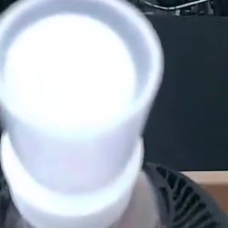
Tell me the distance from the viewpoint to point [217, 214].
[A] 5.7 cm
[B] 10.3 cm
B
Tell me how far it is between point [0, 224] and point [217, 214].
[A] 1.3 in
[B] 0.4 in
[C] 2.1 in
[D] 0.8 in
C
